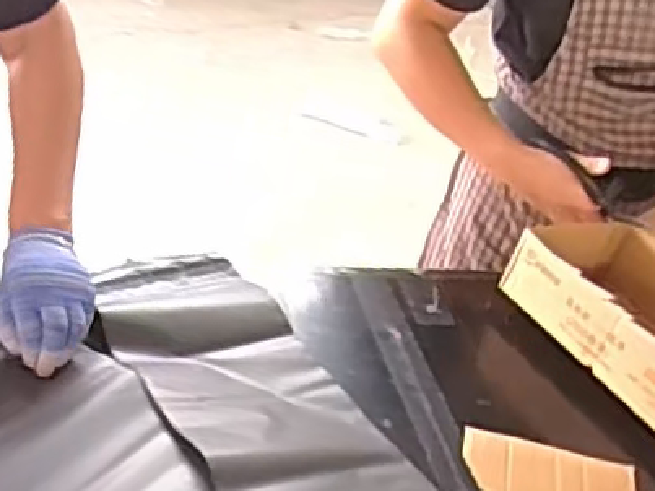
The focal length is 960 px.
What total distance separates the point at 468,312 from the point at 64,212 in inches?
18.98

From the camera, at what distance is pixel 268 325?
1025mm

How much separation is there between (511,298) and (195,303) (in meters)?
0.365

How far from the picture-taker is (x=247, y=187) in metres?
2.966

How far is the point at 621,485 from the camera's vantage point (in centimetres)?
92.6

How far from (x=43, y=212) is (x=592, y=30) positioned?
2.219 feet

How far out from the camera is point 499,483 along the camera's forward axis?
90.3cm

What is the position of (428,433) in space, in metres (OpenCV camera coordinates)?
(0.095, 0.183, 0.933)

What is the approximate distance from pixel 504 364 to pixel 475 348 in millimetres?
38

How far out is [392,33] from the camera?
128.6 centimetres

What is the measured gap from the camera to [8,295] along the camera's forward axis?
2.823ft

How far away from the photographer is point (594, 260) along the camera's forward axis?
123.2 centimetres

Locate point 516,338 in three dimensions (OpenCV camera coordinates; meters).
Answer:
(0.211, 0.110, 1.125)

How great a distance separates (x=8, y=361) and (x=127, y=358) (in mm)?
118

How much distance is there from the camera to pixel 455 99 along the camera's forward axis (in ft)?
4.217

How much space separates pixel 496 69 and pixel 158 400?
77.4 cm

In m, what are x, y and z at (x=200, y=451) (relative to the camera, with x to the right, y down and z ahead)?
(-0.108, 0.175, 0.797)

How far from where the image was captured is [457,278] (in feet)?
3.811
